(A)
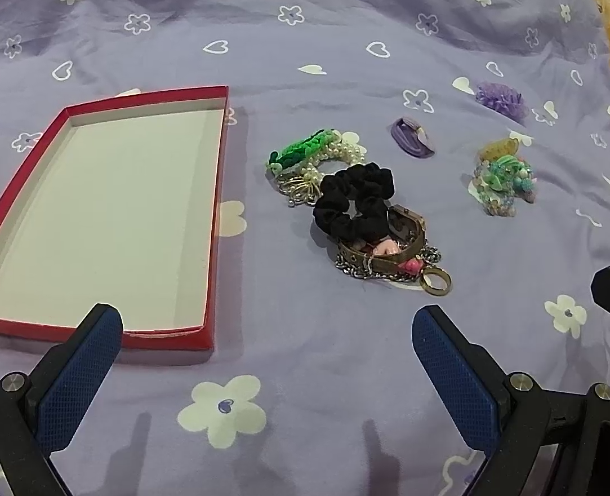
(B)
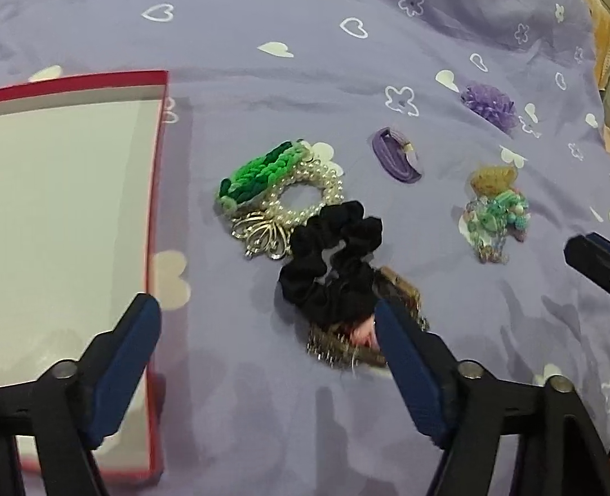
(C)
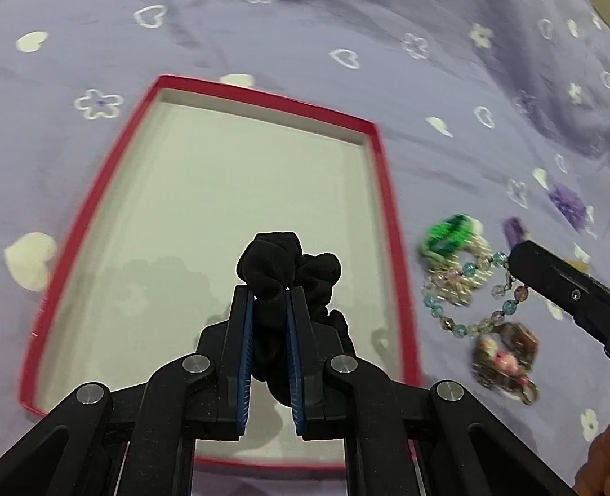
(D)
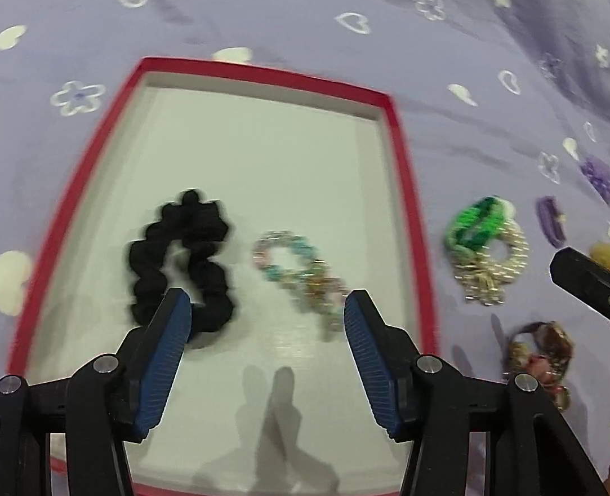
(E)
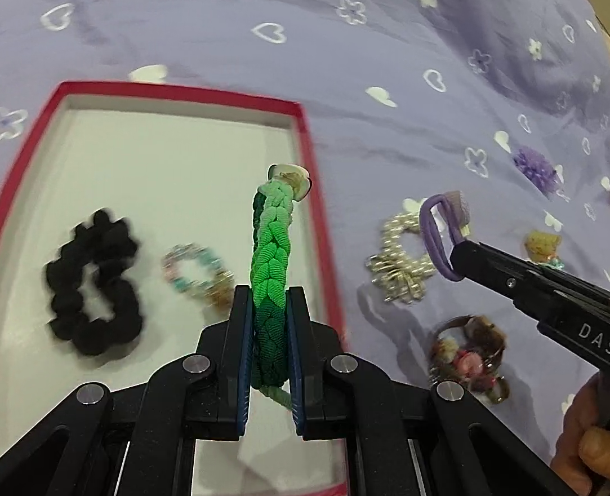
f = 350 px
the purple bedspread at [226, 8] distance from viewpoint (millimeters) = 317
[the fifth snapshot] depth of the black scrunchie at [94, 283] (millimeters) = 173
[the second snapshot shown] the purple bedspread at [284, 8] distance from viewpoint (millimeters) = 353
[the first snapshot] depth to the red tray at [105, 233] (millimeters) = 246
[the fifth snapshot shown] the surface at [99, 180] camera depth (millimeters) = 212
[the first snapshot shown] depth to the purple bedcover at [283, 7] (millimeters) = 460
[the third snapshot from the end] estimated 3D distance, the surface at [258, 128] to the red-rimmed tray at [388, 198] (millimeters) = 133
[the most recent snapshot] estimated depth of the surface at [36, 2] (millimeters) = 221
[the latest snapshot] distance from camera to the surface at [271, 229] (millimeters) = 119
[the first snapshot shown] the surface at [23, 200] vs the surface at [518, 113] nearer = surface at [23, 200]
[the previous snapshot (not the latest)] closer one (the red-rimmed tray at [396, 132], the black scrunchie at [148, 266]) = black scrunchie
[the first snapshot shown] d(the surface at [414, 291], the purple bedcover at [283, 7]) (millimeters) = 484
